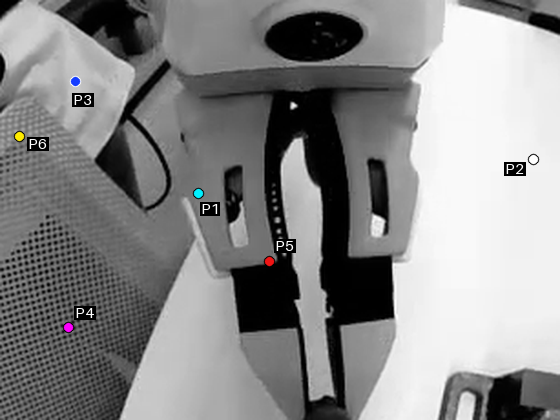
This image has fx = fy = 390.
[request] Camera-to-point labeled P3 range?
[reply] 8.7 inches
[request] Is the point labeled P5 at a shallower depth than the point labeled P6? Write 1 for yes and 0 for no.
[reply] 1
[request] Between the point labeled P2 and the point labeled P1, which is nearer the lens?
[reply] the point labeled P1
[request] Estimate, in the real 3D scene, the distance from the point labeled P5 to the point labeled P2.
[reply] 11.0 inches
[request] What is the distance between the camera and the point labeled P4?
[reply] 8.6 inches
